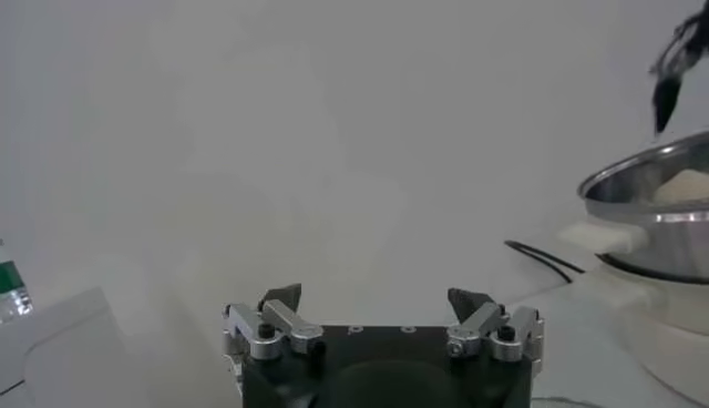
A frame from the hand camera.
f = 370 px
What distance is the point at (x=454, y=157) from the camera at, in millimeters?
634
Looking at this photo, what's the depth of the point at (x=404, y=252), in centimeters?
65.9
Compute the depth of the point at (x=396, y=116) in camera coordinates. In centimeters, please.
62.1
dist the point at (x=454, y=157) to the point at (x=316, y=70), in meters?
0.278
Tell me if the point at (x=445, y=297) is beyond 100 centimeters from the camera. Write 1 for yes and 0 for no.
0
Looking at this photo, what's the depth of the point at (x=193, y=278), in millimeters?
645
